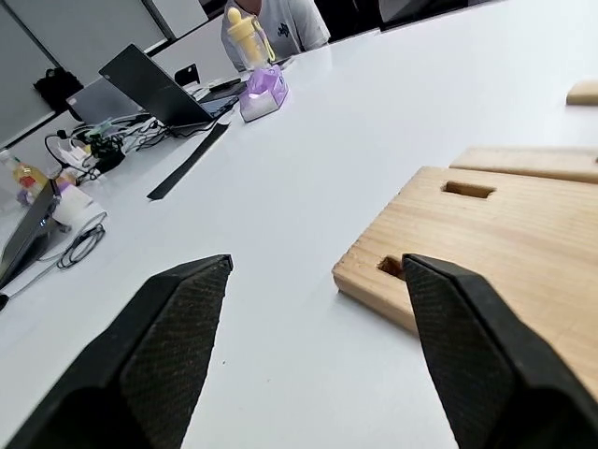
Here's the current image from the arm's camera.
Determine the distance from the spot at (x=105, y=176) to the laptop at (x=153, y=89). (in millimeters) 337 millimeters
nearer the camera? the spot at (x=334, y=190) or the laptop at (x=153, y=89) the spot at (x=334, y=190)
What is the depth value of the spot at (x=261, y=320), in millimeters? 251 millimeters
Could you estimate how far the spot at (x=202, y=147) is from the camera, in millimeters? 683 millimeters
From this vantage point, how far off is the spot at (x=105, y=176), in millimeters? 929 millimeters
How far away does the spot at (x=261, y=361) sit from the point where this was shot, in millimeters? 222 millimeters
